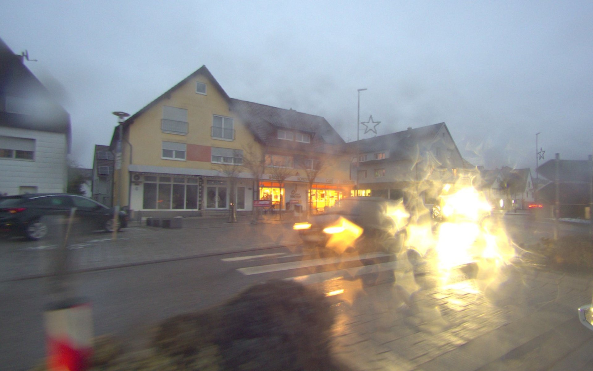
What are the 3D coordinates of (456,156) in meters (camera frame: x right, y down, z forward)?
(24.92, -4.76, 47.91)

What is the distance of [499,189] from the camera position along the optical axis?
210 ft

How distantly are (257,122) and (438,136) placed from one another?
28557mm

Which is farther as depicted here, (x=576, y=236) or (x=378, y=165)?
(x=378, y=165)

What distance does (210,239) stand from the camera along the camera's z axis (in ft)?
29.5

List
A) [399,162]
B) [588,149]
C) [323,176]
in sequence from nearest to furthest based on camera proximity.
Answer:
[588,149] < [323,176] < [399,162]

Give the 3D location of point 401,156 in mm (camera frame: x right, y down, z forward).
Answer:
(15435, -4513, 45485)

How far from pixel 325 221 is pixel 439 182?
4283cm

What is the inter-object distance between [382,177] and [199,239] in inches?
1688

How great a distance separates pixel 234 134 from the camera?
2834cm

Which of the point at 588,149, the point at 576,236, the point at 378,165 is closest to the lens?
the point at 576,236

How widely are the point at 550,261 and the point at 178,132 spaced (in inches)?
998

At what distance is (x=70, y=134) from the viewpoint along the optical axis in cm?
2247

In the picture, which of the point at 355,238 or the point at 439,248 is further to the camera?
the point at 439,248

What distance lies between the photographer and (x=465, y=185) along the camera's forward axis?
167 ft

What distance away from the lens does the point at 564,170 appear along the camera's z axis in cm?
666

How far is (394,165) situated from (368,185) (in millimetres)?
6199

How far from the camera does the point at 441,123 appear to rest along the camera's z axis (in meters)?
45.8

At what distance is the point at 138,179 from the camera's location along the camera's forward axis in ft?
78.2

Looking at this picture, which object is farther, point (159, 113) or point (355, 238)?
point (159, 113)

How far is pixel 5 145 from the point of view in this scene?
811 inches

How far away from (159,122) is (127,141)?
2.75 meters

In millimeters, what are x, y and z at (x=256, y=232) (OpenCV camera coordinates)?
(-1464, 1496, 10609)
